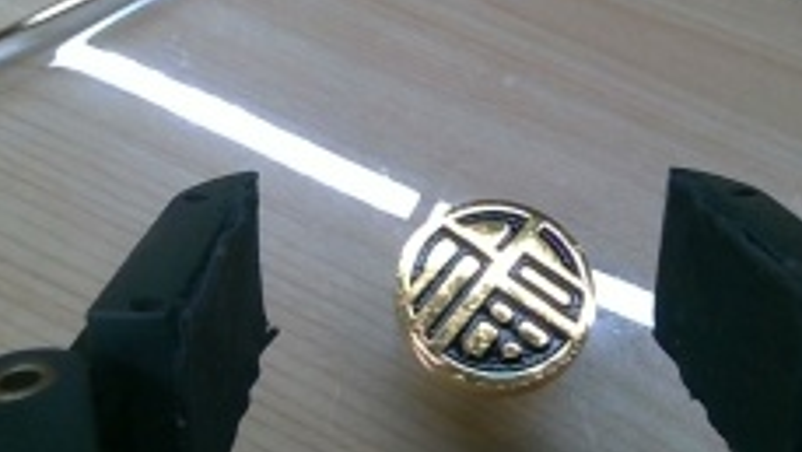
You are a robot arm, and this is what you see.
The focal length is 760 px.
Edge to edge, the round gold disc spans 32 millimeters.
